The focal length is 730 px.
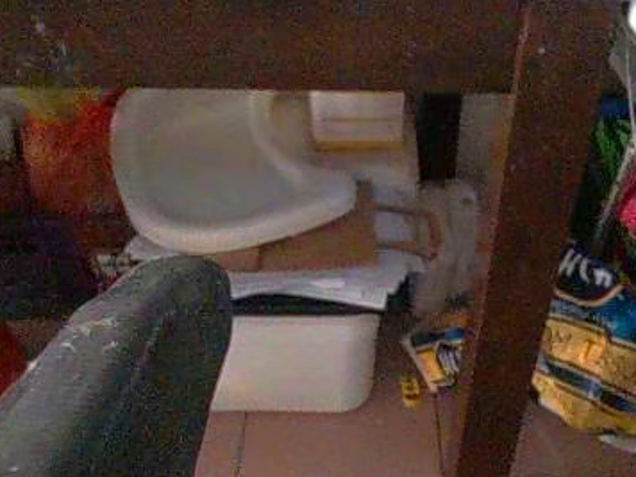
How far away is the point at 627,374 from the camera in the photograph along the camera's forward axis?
813mm

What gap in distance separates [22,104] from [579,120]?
901mm

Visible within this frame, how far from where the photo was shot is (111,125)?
105.1 cm

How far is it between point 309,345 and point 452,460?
0.786 ft

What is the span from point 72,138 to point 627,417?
83.6cm

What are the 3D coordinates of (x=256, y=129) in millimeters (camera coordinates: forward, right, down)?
(1066, -87, -157)

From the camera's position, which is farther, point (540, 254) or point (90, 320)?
point (540, 254)

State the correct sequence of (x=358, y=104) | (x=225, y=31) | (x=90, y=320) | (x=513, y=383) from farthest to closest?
(x=358, y=104)
(x=513, y=383)
(x=225, y=31)
(x=90, y=320)

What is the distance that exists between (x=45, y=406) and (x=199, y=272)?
0.031m

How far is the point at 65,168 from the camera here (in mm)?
1076

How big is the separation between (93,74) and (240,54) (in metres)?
0.101

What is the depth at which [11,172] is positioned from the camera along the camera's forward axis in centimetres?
110.4

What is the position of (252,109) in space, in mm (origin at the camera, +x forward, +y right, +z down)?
(1103, -95, -192)

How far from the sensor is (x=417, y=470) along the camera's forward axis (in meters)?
0.956

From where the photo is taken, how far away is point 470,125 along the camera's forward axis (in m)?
1.165

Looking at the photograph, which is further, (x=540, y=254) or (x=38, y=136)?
(x=38, y=136)

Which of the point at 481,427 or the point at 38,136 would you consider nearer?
the point at 481,427

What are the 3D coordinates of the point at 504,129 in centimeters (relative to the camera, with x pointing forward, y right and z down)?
(51.5, 13.5, -7.9)

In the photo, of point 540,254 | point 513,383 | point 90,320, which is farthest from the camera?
point 513,383

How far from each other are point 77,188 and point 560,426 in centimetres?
76.9

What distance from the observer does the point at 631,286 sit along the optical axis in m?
0.911

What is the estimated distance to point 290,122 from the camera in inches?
42.74

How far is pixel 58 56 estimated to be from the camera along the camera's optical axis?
0.502 metres
